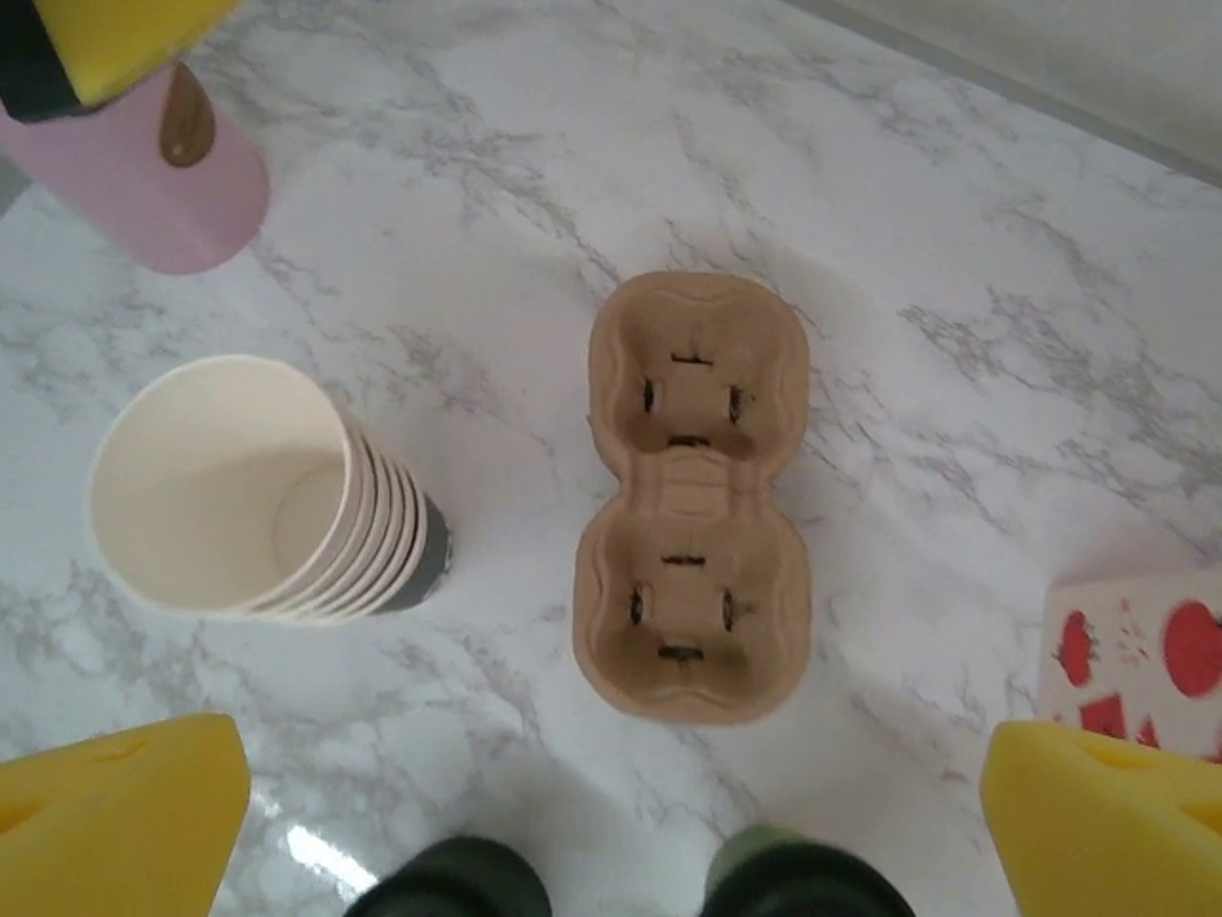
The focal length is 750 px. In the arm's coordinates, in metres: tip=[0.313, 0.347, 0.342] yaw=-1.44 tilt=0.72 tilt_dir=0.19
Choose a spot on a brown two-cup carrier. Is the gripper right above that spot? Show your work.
Brown two-cup carrier: pixel (692, 497)
Going straight down, the gripper lands at: (642, 709)
Error right in the picture ≈ 0.023 m
Error up in the picture ≈ 0.095 m
Picture right, in the arm's axes = (cos(yaw), sin(yaw)) = (cos(-1.44), sin(-1.44)) = (0.130, -0.991)
Picture up, in the arm's axes = (-sin(yaw), cos(yaw)) = (0.991, 0.130)
Move = error right * picture right + error up * picture up = 0.023 * (0.130, -0.991) + 0.095 * (0.991, 0.130) = (0.097, -0.010) m
New position = tip + move = (0.313, 0.347) + (0.097, -0.010) = (0.410, 0.337) m
Distance to move = sqrt(0.097^2 + (-0.010)^2) = 0.098 m
Lined up (within 0.02 m)? 0.098 >= 0.02, so no
